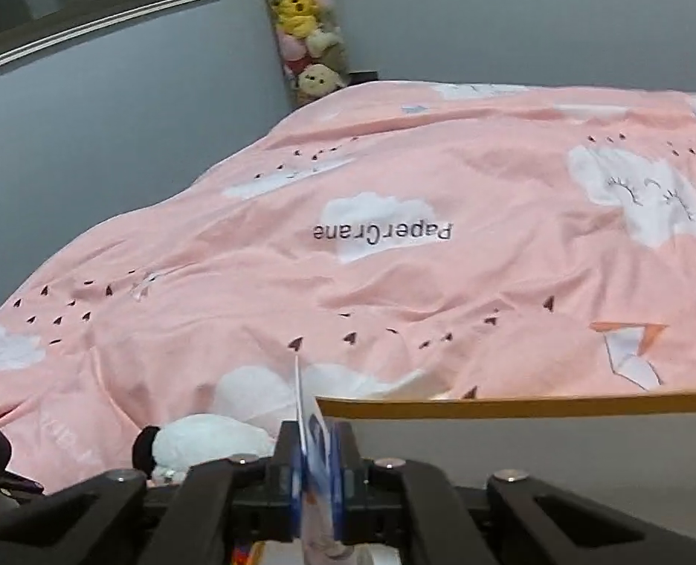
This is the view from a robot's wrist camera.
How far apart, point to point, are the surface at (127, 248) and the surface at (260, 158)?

The distance is about 0.385 metres.

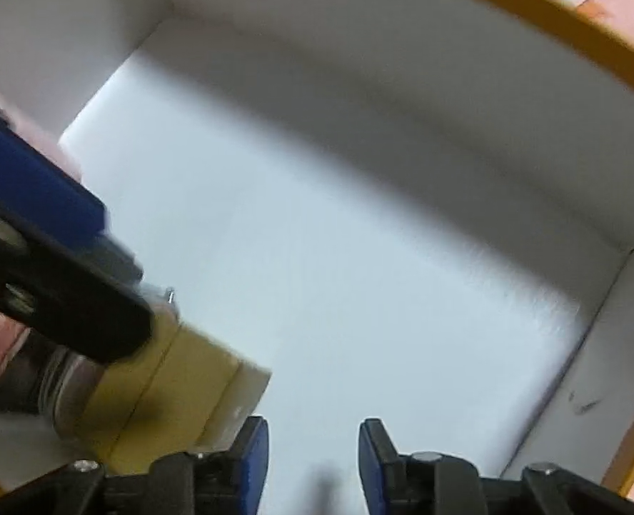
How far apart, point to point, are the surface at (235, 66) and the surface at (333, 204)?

The distance is about 0.118 metres.

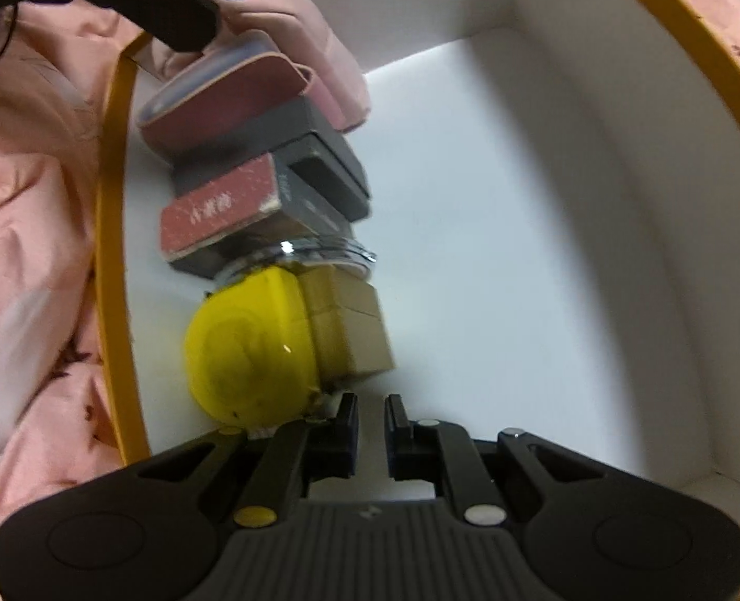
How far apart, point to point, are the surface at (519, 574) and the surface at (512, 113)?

The distance is about 0.222 metres.

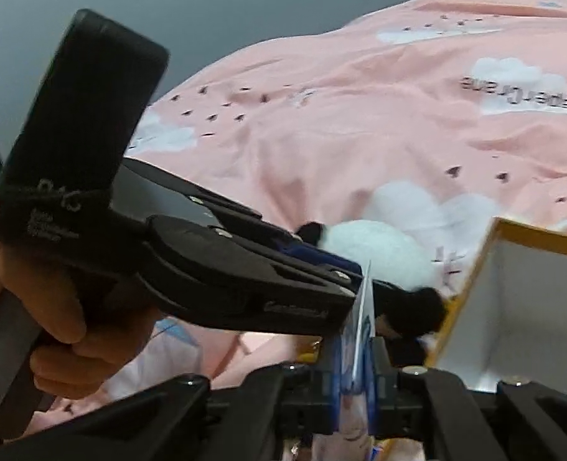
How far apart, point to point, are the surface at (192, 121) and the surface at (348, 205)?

The distance is about 0.350 metres.

